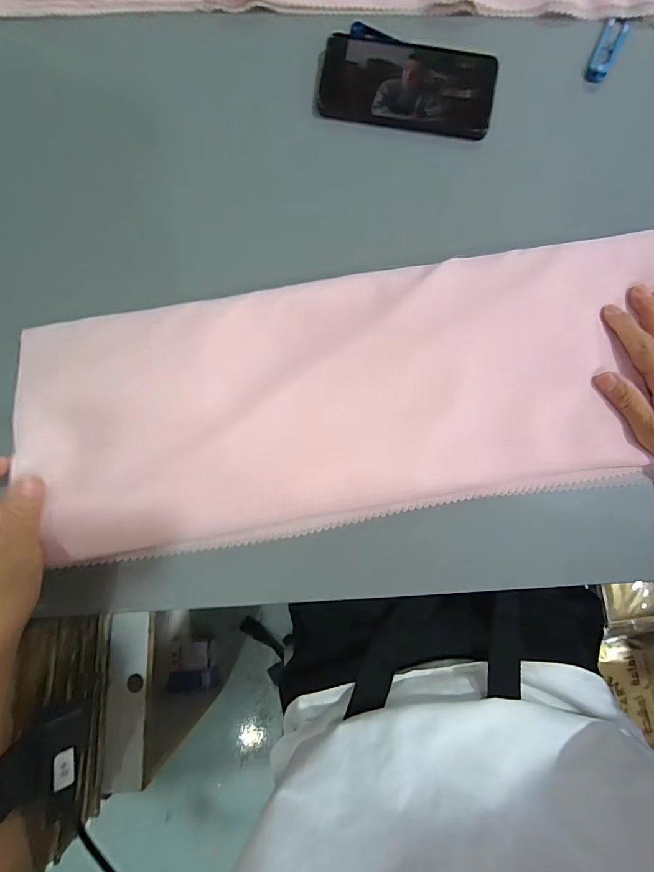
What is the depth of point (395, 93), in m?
0.392
